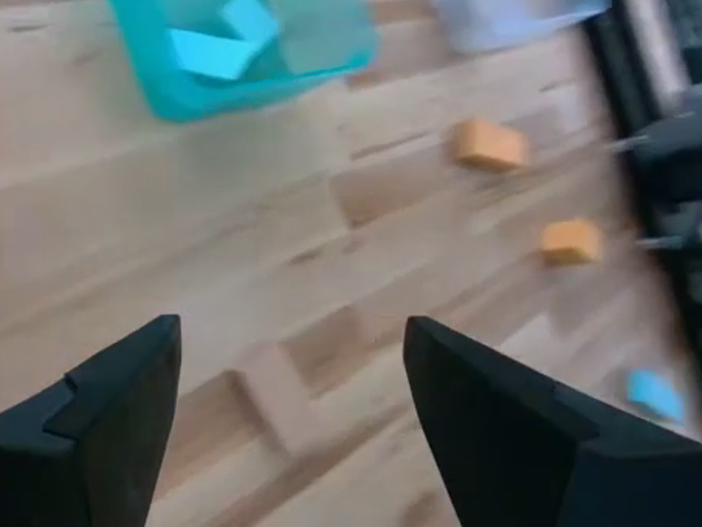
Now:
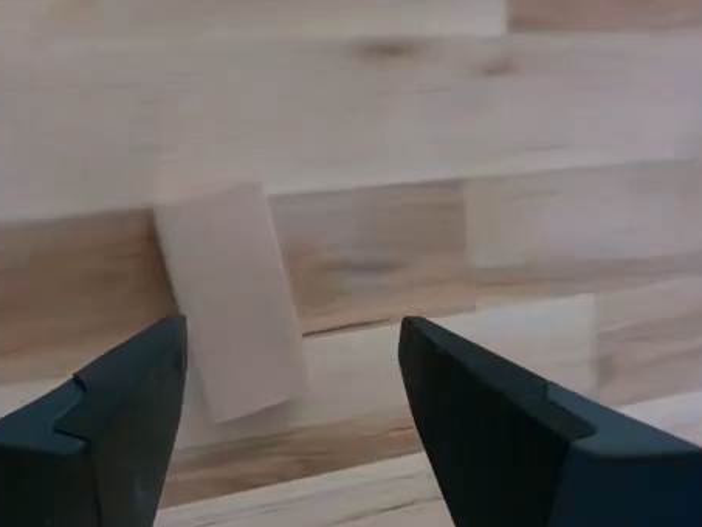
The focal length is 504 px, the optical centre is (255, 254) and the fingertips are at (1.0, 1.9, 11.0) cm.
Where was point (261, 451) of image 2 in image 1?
[307, 471]
